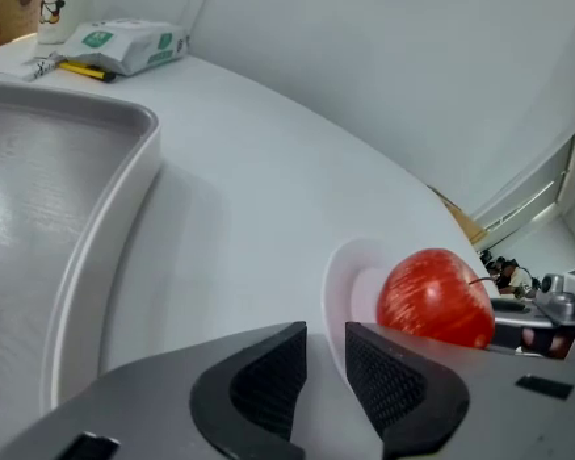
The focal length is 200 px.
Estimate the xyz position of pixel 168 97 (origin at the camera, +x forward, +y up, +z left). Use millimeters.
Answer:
(188, 145, 138)

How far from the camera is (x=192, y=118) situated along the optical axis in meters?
0.185

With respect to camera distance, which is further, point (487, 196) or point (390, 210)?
point (487, 196)

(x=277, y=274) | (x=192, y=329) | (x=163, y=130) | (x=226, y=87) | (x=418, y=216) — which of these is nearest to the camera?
(x=192, y=329)

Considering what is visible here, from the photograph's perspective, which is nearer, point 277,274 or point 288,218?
point 277,274

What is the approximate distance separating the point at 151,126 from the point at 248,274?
0.348 ft

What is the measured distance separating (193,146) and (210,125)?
0.155ft

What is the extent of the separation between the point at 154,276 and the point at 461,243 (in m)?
0.612

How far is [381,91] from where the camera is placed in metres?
0.460

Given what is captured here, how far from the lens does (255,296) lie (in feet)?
0.367

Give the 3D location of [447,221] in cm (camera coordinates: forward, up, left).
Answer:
(43.9, 2.4, -43.9)

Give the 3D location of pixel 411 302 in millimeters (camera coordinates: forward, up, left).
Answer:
(102, -46, -75)

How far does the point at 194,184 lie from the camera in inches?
5.47

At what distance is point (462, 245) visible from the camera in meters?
0.402

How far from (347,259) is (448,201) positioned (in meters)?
1.163

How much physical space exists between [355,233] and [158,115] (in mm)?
228

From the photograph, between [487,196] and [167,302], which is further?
[487,196]

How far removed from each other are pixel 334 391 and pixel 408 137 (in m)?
0.769

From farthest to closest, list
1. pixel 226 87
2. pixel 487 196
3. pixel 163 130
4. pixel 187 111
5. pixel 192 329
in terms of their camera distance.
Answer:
pixel 487 196 → pixel 226 87 → pixel 187 111 → pixel 163 130 → pixel 192 329

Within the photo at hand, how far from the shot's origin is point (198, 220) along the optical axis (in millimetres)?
124

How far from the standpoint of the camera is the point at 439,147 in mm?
631

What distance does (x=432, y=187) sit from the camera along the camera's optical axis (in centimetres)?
82.7

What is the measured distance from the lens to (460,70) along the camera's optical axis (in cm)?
37.6
